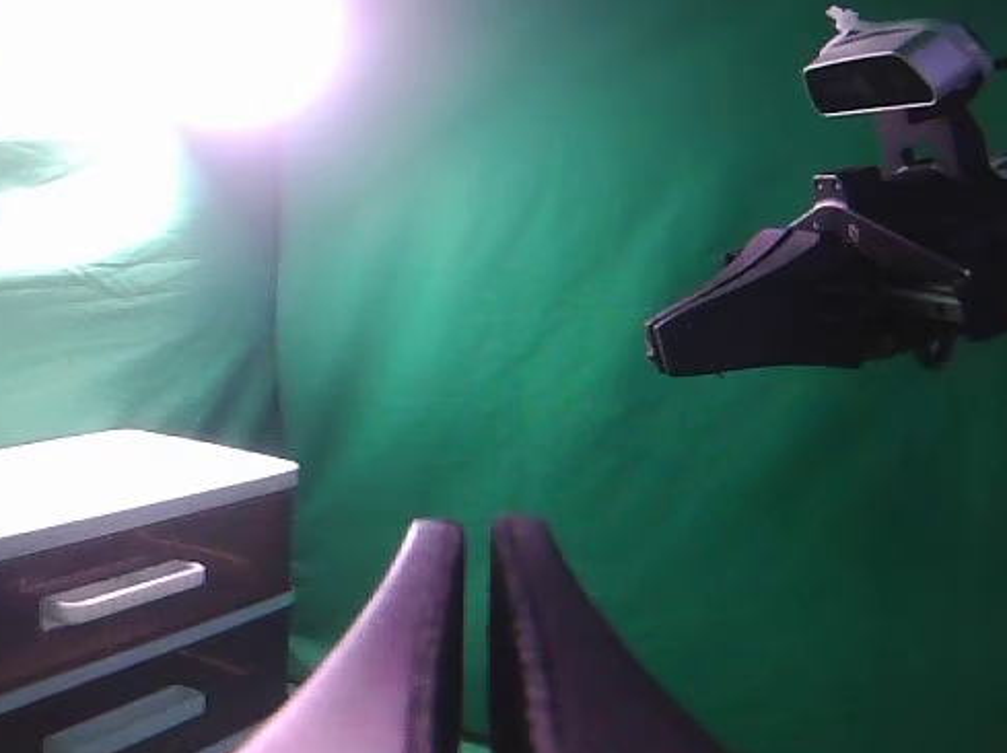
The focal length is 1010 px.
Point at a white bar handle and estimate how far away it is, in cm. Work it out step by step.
Pixel: (120, 589)
Edge pixels: (42, 616), (205, 569)
Apparent size = sqrt((205 - 42)^2 + (616 - 569)^2) = 170 px
Actual size: about 10.7 cm
Distance from the camera = focal length * actual size / apparent size = 1010 * 10.7 / 170 = 63.6 cm
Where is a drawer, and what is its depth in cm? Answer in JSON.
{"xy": [54, 597], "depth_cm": 61.9}
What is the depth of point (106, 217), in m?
0.883
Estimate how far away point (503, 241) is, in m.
0.877
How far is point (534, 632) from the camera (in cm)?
9.0
